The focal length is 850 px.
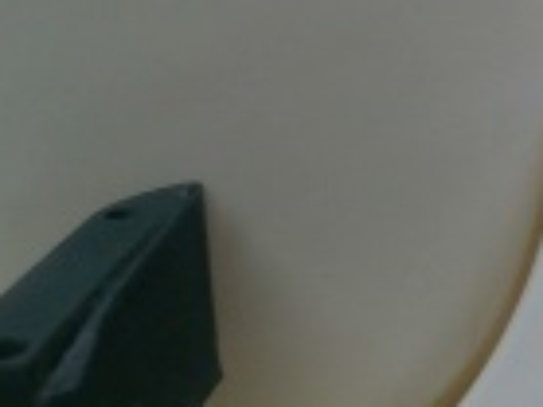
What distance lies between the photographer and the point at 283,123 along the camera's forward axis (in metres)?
0.10

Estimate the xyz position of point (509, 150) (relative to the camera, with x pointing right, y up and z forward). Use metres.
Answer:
(0.026, 0.006, 0.091)

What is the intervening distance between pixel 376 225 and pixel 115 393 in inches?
1.48

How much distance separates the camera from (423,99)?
90 mm

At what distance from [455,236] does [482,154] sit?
0.037ft

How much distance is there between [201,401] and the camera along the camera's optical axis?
0.306 feet

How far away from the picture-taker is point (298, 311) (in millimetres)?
94

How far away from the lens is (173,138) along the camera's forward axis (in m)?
0.09

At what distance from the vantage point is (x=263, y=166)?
0.286 feet

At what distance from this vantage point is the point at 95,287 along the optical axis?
7.7cm

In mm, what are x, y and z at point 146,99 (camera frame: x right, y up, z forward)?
(-13, 11, 96)

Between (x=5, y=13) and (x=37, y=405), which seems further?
(x=5, y=13)

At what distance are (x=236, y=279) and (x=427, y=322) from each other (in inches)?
1.03

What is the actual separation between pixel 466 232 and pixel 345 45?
2.7 cm

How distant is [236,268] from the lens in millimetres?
93

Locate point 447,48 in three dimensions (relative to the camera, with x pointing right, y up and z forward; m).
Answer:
(0.018, 0.016, 0.087)

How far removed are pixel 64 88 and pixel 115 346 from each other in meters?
0.03

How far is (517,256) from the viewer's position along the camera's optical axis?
0.10 metres
